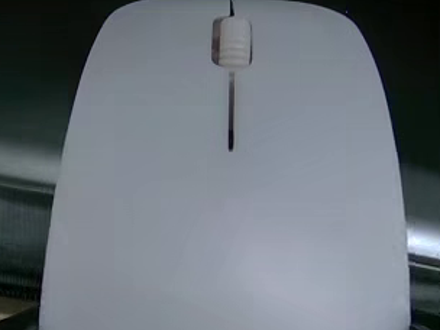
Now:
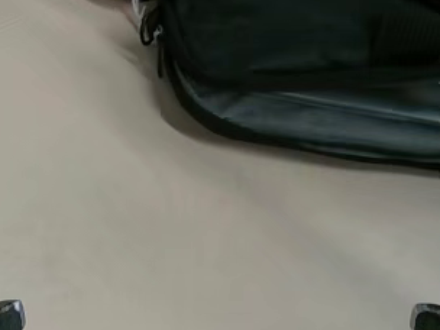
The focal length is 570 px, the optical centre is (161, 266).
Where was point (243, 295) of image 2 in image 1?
out of view
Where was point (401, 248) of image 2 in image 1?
out of view
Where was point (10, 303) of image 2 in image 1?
out of view
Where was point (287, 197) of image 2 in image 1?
out of view
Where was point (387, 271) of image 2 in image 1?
out of view
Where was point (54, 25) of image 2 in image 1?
out of view
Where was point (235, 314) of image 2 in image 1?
out of view
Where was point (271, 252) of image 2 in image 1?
out of view
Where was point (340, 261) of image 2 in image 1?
out of view
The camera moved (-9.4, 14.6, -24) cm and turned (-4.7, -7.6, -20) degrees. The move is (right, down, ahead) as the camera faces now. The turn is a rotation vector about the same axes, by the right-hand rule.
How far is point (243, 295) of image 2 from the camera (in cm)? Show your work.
Match in image 1: out of view, so can't triangulate
Depth ~ 27.3 cm
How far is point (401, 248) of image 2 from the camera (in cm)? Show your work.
Match in image 1: out of view, so can't triangulate
Depth ~ 30.5 cm
